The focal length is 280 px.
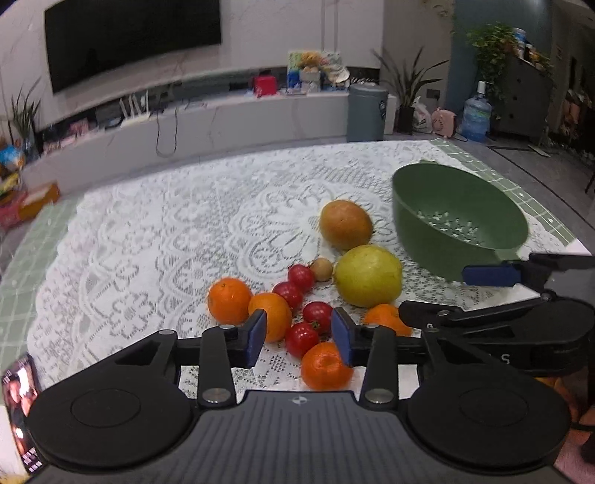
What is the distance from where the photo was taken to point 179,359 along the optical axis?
9.0 centimetres

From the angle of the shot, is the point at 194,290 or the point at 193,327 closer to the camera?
the point at 193,327

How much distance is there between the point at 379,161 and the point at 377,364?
554 mm

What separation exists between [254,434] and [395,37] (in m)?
2.43

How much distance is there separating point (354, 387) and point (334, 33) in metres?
2.12

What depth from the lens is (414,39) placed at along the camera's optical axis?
1638 mm

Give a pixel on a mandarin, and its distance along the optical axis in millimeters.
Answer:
(326, 366), 202 millimeters

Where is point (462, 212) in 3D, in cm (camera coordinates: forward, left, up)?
(38.6, -26.1, 5.9)

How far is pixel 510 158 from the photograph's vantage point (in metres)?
1.82

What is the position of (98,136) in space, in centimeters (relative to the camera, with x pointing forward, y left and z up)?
(129.4, 125.7, 70.7)

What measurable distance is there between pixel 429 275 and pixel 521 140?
3.45m

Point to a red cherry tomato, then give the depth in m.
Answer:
(302, 338), 0.232 m

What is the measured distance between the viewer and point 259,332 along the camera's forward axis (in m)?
0.12

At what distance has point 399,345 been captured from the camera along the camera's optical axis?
0.09 m

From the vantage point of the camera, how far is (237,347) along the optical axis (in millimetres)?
100

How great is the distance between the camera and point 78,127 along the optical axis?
53.59 inches

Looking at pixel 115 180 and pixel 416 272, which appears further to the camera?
pixel 115 180

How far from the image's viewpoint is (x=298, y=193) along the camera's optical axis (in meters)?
0.46
